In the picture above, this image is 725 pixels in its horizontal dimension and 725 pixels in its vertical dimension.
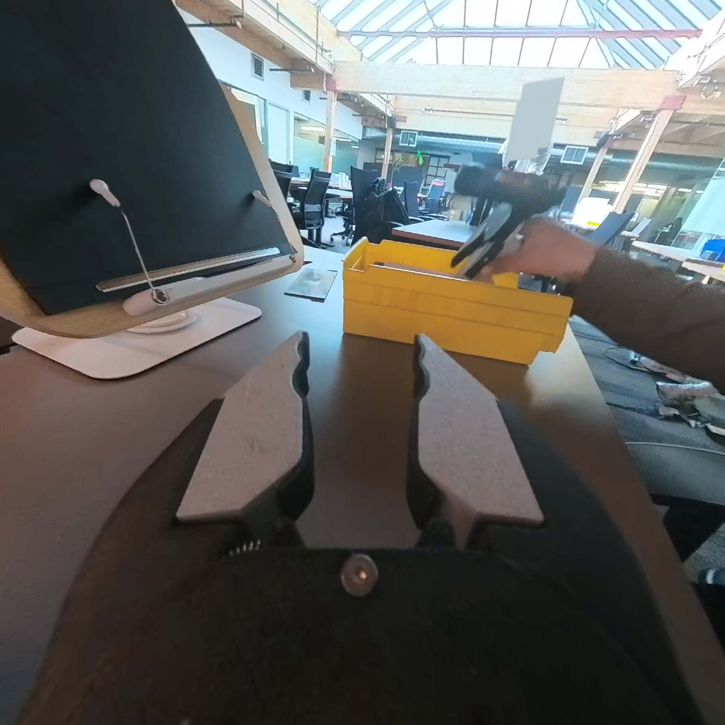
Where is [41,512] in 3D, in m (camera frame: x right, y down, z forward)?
(-0.187, 0.088, 0.177)

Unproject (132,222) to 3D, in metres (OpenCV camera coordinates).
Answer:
(-0.184, -0.112, 0.244)

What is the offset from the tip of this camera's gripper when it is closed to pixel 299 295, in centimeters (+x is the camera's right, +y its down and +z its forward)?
(-11.1, -10.4, 38.8)

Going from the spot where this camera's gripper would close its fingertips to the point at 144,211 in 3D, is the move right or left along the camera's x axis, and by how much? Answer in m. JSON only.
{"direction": "left", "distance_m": 0.182}

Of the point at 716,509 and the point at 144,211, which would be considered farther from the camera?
the point at 716,509

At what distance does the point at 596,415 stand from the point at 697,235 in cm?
638.3

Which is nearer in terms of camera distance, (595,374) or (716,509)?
(716,509)

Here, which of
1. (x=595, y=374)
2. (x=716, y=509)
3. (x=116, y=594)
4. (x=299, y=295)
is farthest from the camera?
(x=595, y=374)

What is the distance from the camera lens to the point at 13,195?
0.614 ft

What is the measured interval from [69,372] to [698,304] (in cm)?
64.7

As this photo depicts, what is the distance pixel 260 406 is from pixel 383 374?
0.271 metres

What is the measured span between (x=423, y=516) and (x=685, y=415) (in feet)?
8.416

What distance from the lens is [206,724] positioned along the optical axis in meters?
0.037

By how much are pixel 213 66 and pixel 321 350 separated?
710.4cm

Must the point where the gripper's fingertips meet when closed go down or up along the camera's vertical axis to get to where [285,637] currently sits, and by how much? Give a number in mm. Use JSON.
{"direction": "down", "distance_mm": 54}

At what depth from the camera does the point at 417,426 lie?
3.29 inches

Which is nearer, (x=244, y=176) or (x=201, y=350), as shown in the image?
(x=201, y=350)

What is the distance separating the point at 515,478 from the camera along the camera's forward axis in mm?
70

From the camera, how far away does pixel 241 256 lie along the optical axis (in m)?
0.335

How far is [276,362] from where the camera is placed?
0.357ft

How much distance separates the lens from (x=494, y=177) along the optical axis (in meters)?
0.366

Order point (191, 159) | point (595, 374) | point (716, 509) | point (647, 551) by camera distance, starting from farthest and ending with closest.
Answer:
point (595, 374) > point (716, 509) > point (191, 159) > point (647, 551)

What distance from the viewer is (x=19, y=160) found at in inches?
7.57

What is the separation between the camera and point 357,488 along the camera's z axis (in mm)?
219

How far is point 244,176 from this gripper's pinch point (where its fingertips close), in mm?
338

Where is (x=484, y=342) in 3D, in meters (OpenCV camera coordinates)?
(0.164, -0.027, 0.408)

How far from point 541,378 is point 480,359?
7.7cm
